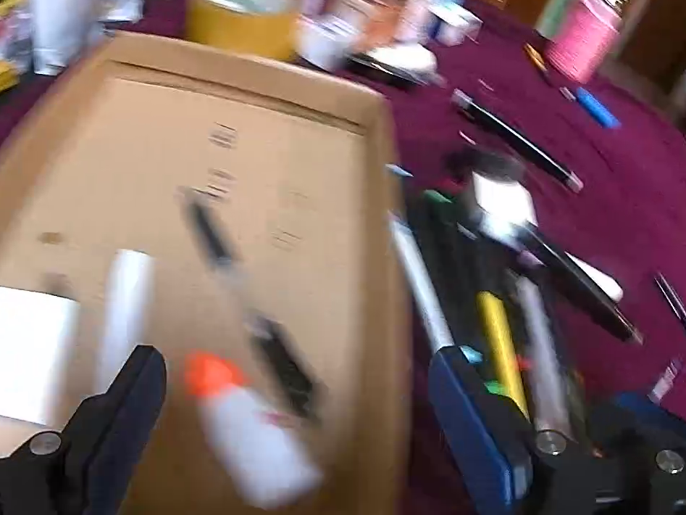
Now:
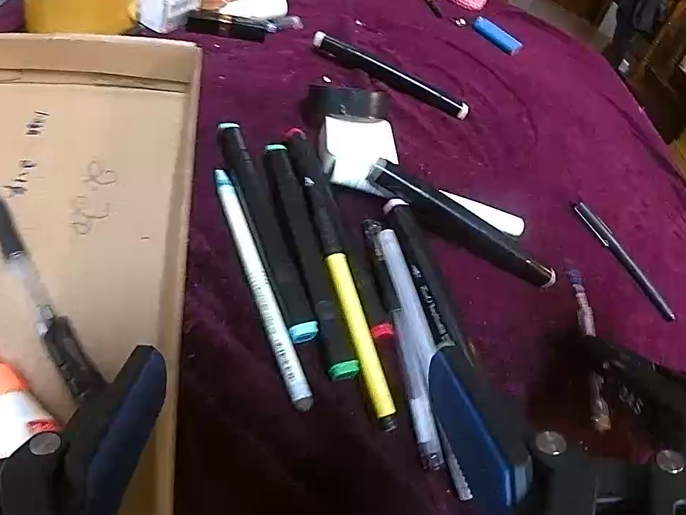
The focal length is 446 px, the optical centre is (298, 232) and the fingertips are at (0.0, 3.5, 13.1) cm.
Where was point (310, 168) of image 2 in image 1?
[460, 216]
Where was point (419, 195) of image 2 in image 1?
[551, 255]
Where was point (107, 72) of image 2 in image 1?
[288, 100]
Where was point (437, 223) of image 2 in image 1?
[558, 280]
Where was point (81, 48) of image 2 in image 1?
[266, 72]
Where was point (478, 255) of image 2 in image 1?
[582, 309]
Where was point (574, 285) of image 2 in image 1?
[651, 346]
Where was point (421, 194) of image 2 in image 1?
[554, 254]
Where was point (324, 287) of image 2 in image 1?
[479, 320]
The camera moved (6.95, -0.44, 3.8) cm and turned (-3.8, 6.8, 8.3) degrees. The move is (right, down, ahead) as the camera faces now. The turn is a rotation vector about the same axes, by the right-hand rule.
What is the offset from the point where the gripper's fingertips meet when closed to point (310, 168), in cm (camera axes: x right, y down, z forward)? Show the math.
Same point in image 1: (460, 216)
Lens distortion: too large to triangulate
Depth ~ 26.2 cm
Right of the camera = (x - centre x) * depth / focal length = (310 - 298) * 26.2 / 446 = 0.7 cm
Down from the camera = (y - centre y) * depth / focal length = (168 - 232) * 26.2 / 446 = -3.8 cm
From the fingertips = (right, down, depth) - fingertips = (0.7, -3.8, 26.2) - (0.0, 3.5, 13.1) = (0.7, -7.3, 13.1) cm
Between the fingers? no
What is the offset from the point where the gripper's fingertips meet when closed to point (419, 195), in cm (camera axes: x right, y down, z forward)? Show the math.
Same point in image 1: (551, 255)
Lens distortion: too large to triangulate
Depth ~ 25.3 cm
Right of the camera = (x - centre x) * depth / focal length = (419 - 298) * 25.3 / 446 = 6.9 cm
Down from the camera = (y - centre y) * depth / focal length = (195 - 232) * 25.3 / 446 = -2.1 cm
From the fingertips = (right, down, depth) - fingertips = (6.9, -2.1, 25.3) - (0.0, 3.5, 13.1) = (6.9, -5.6, 12.2) cm
Between the fingers? no
